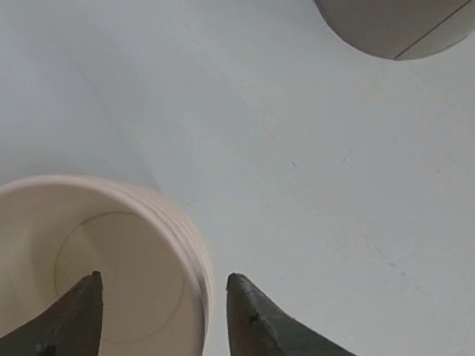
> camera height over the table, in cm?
about 29.7 cm
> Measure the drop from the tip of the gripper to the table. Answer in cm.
about 14.9 cm
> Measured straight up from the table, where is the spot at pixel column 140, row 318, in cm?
about 6.1 cm
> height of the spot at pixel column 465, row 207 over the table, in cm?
about 0.0 cm
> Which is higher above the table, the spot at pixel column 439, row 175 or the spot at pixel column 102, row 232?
the spot at pixel column 102, row 232
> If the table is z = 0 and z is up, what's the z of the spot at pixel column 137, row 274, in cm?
about 6.0 cm
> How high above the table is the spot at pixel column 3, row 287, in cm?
about 11.3 cm
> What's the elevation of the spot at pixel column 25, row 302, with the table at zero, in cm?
about 9.7 cm
